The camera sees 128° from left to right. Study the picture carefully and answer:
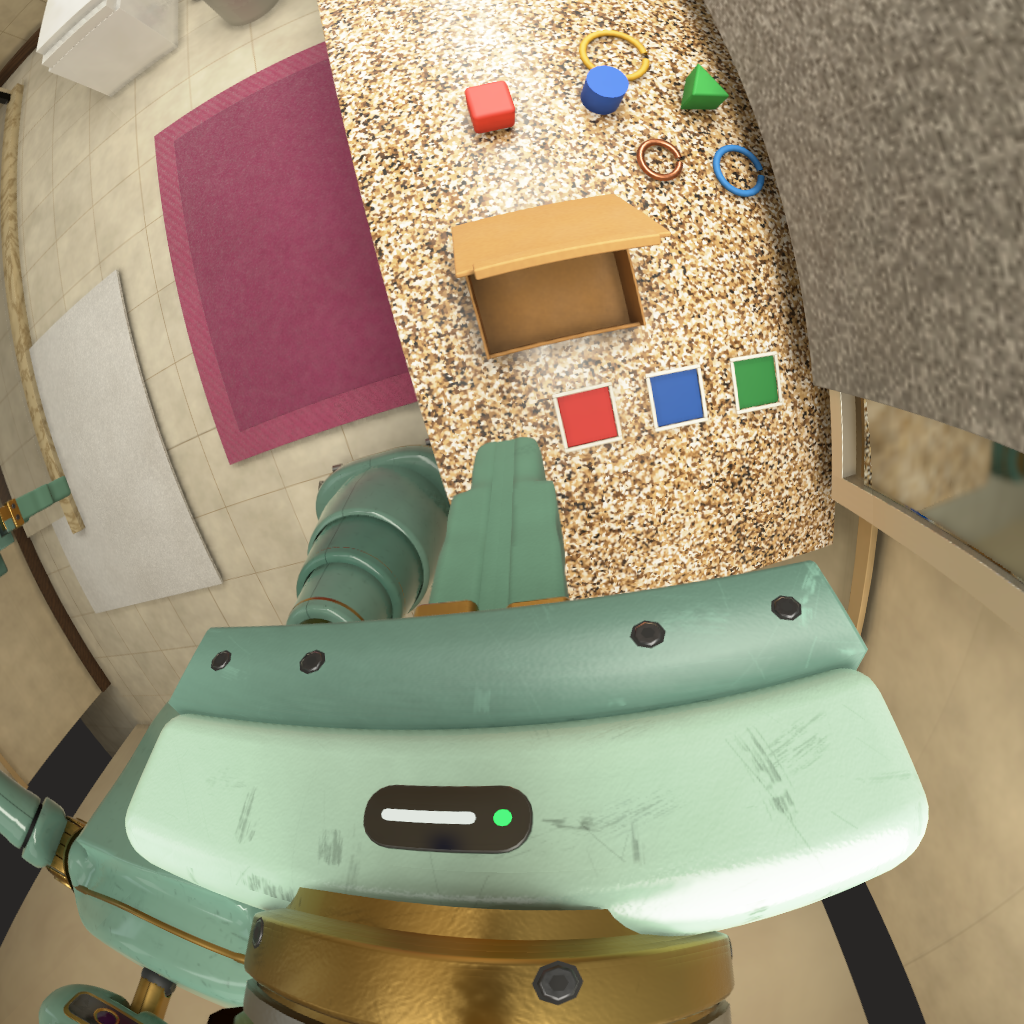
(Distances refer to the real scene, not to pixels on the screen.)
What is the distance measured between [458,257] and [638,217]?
6.51 inches

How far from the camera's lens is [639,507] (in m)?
0.605

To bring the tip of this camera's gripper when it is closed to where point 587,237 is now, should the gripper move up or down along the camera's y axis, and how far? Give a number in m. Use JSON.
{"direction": "up", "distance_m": 0.208}

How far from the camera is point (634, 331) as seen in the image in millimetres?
520

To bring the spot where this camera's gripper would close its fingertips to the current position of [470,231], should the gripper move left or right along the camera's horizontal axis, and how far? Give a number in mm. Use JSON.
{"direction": "left", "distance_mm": 41}

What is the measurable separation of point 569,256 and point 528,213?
0.458 feet

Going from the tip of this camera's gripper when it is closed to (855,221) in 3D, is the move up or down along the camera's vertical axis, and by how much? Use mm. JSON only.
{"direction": "up", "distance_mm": 258}

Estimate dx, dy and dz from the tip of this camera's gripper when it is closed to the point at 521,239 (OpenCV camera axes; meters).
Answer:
(0.008, -0.219, 0.195)

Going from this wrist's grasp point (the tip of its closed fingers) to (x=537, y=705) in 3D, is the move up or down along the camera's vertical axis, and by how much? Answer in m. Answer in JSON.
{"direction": "down", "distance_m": 0.039}

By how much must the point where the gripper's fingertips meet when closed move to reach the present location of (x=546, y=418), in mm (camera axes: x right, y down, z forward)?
(43, -101, 408)

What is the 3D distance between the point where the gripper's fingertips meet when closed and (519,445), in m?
0.014

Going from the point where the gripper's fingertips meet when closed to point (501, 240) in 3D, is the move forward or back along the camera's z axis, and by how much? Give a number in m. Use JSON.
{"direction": "forward", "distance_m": 0.203}

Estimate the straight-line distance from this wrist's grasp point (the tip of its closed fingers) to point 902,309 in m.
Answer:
0.400

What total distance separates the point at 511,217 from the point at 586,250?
0.144 m

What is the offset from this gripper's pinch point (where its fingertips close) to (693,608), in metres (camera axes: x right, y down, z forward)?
(0.025, 0.029, -0.092)

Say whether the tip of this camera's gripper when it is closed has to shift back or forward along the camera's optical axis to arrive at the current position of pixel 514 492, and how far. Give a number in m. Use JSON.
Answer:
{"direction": "back", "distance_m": 0.035}

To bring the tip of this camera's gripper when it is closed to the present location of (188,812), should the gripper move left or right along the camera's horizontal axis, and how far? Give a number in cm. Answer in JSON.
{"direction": "left", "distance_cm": 4.4}

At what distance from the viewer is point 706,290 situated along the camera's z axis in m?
0.497

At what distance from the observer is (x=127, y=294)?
1.217 meters

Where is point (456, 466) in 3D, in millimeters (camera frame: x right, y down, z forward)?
(-71, -58, 582)
